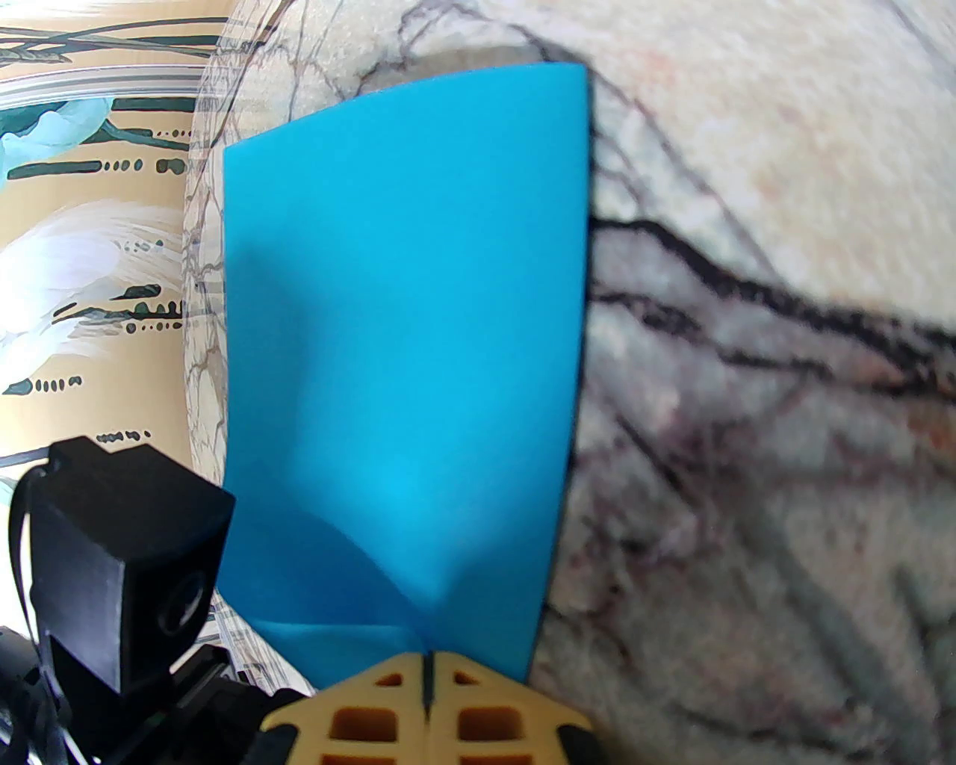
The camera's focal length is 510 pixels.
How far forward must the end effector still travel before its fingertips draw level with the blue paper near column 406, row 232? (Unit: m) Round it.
0.03
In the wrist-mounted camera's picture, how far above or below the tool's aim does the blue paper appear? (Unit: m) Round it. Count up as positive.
0.07
